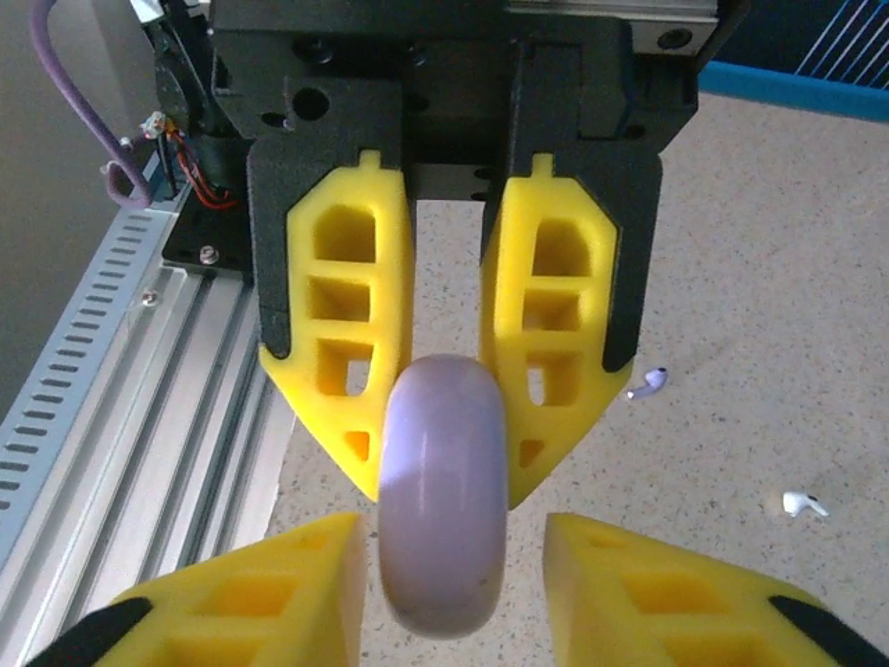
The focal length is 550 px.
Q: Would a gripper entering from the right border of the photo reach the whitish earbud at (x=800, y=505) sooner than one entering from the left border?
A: yes
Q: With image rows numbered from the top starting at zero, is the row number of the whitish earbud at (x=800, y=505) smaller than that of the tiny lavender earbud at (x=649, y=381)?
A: no
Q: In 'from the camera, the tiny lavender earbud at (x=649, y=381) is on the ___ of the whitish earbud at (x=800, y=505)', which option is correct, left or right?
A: left
